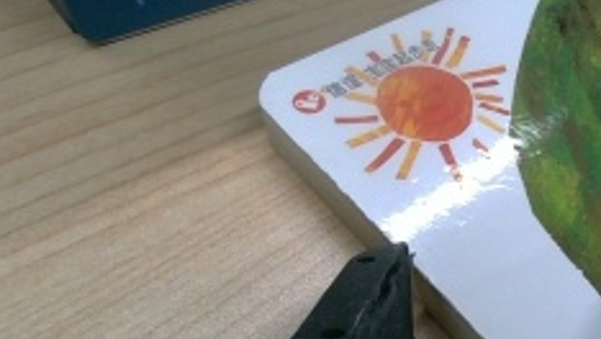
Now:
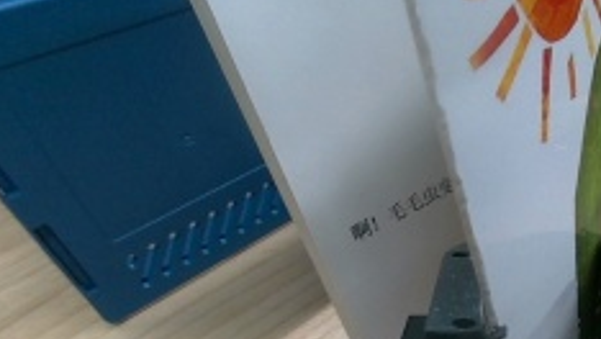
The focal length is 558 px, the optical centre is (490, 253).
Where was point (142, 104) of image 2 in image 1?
out of view
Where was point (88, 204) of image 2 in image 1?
out of view
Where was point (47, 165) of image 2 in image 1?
out of view
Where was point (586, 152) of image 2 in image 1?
moved
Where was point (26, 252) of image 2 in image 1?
out of view
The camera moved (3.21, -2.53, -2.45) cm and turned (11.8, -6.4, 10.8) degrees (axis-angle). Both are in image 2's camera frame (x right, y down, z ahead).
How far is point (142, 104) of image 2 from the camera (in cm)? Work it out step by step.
In image 1: out of view, so can't triangulate
Estimated depth ~ 14.0 cm
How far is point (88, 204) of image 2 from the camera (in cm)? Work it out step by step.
In image 1: out of view, so can't triangulate
Estimated depth ~ 14.3 cm
